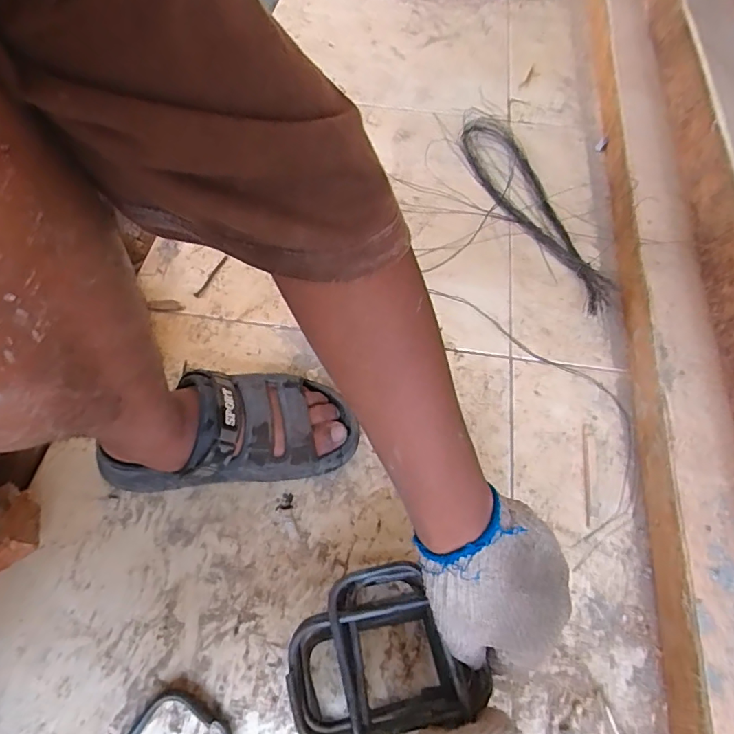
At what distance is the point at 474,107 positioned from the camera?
32.83 inches

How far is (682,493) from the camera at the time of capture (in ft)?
1.48

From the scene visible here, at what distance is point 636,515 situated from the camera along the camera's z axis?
1.641 ft

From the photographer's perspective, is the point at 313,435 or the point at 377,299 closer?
the point at 377,299

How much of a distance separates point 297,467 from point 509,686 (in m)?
0.27

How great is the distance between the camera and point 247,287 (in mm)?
655

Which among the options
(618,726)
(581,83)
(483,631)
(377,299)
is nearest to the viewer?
(377,299)

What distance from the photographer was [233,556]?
474mm

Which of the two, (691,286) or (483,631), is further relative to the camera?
(691,286)

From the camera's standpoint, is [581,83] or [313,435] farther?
[581,83]

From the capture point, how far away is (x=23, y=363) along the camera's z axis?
18.9 centimetres

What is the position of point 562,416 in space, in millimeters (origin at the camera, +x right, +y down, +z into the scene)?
(224, 56, 559)

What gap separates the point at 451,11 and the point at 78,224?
111.4 centimetres

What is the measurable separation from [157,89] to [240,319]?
47.0 cm

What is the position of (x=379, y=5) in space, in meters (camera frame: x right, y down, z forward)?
(0.026, -0.775, 1.046)

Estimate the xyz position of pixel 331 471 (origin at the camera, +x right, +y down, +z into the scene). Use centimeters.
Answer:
(-3.8, 11.1, 51.7)

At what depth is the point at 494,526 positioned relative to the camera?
30.2 centimetres

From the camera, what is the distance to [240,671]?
16.79 inches

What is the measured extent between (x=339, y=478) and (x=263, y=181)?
0.37 metres

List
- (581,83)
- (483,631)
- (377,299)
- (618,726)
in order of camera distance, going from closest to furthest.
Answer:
(377,299) < (483,631) < (618,726) < (581,83)

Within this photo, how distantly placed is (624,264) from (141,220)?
60.7 centimetres

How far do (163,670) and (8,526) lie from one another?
0.619 ft

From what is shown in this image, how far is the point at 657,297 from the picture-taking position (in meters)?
0.57
